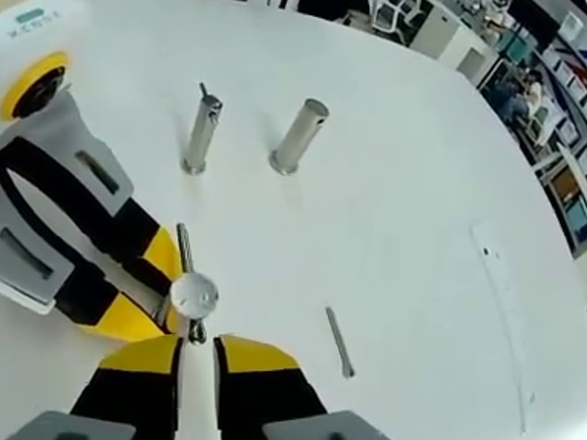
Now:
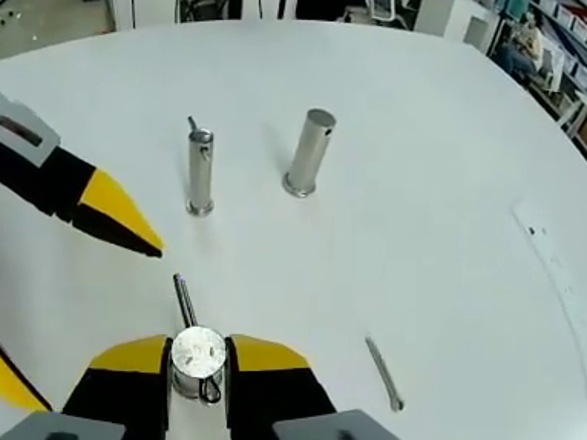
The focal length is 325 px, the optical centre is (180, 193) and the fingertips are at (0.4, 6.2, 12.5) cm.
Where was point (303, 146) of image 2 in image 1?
[295, 130]
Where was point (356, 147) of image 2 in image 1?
[342, 142]
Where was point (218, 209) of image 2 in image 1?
[208, 171]
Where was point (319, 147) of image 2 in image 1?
[309, 134]
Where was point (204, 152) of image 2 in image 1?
[212, 116]
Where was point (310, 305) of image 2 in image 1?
[281, 271]
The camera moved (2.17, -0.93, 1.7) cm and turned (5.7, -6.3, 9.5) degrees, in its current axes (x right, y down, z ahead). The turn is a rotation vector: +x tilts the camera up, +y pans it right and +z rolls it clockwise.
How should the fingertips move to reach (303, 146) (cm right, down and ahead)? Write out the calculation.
In image 1: (295, 130)
Lens distortion: small
Without the rotation = (295, 130) rotated by (-5.7, 6.3, -9.5) degrees = (325, 139)
Disparity in x = 325 - 303 = 22 px
Pixels from centre = 325 - 180 = 145 px
Depth = (focal length * move right - pixels from centre * move ahead) / disparity = (325 * 2.17 - 145 * 1.7) / 22 = (705.25 - 246.5) / 22 = 458.75 / 22 = 20.9 cm
Right of the camera ≈ 8.4 cm
Down from the camera ≈ -3.2 cm
Offset = (right, down, depth) - fingertips = (8.4, -3.2, 20.9) - (0.4, 6.2, 12.5) = (8.0, -9.4, 8.4) cm
Between the fingers? no
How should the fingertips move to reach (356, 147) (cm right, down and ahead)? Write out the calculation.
In image 1: (342, 142)
Lens distortion: too large to triangulate
Estimated depth ≈ 26.2 cm
Right of the camera ≈ 15.9 cm
Down from the camera ≈ -4.2 cm
Offset = (right, down, depth) - fingertips = (15.9, -4.2, 26.2) - (0.4, 6.2, 12.5) = (15.5, -10.4, 13.7) cm
Between the fingers? no
